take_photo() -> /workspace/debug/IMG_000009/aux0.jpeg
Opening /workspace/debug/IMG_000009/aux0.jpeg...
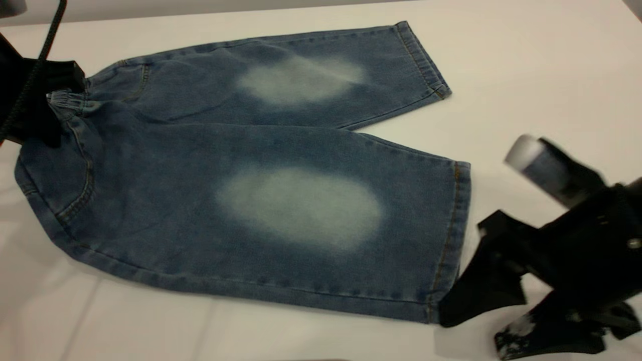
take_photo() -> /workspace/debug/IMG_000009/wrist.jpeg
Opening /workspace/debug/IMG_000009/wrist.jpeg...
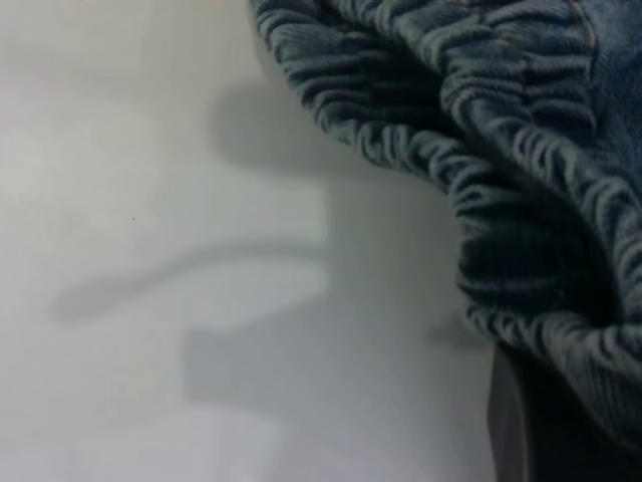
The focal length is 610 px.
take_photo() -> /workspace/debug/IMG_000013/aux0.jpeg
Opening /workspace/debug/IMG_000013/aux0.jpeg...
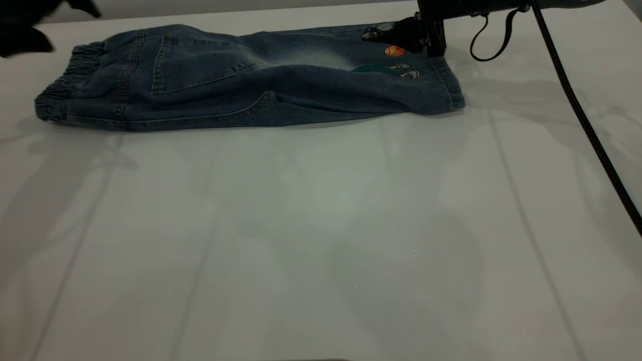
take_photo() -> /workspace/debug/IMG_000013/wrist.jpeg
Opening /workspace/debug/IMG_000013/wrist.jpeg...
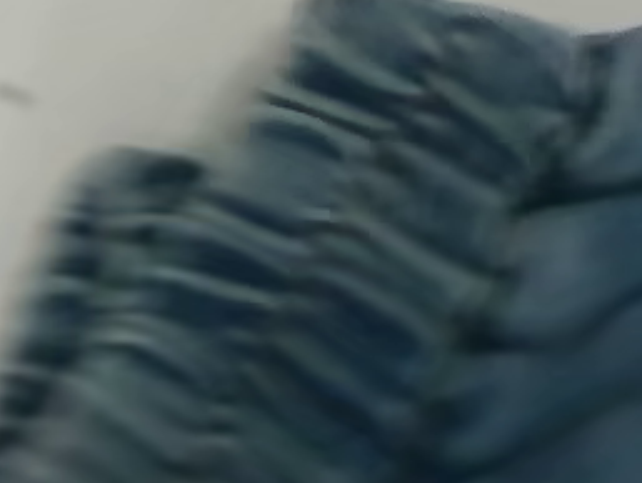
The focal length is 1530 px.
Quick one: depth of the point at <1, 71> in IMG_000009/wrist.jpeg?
262 mm.
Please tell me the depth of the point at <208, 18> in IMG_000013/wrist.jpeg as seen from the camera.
363 mm.
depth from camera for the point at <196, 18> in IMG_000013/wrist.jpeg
362 mm.
